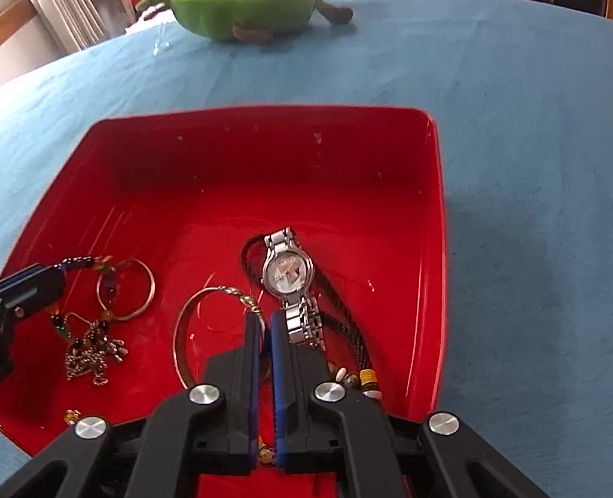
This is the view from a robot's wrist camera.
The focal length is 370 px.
- How far is the surface at (83, 288) from where the picture was taken?
- Approximately 24.1 cm
- How far is the surface at (386, 181) from where the picture was taken?
- Approximately 23.9 cm
- How far is the surface at (151, 256) from where the picture was taken?
- Approximately 24.9 cm
- How far is the surface at (263, 208) from where the picture was taken?
- Approximately 25.7 cm
